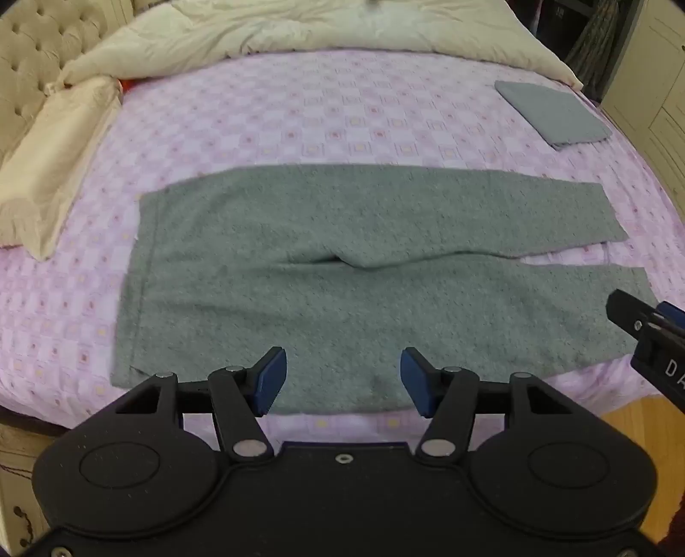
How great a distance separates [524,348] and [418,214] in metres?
0.22

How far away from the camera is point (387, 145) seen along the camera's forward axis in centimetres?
49.7

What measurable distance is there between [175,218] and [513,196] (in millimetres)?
513

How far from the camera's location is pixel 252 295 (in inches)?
14.07

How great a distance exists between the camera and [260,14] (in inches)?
30.28

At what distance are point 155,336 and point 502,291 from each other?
43.3 cm

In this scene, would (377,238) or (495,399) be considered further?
(377,238)

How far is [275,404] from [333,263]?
16.7 centimetres

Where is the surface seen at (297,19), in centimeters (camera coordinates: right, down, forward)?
(-15.5, -83.2, 74.5)

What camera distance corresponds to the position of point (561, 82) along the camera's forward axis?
0.71 metres

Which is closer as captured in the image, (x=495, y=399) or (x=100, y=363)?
(x=495, y=399)

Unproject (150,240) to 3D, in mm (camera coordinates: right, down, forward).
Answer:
(-287, -63, 402)

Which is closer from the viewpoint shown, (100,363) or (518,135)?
(100,363)

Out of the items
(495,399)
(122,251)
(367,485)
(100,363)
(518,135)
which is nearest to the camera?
(367,485)

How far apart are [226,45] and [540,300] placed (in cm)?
98.9

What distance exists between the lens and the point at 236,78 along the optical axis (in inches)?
26.01

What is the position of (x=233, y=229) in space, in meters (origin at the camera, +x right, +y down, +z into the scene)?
(-0.149, -0.071, 0.398)

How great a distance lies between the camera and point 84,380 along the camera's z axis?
32.2 cm

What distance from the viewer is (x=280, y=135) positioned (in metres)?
0.52

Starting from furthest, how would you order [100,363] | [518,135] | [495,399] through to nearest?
[518,135] > [100,363] > [495,399]

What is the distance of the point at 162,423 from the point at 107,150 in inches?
31.60

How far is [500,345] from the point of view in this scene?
1.114 feet

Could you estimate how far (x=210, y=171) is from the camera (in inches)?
18.81
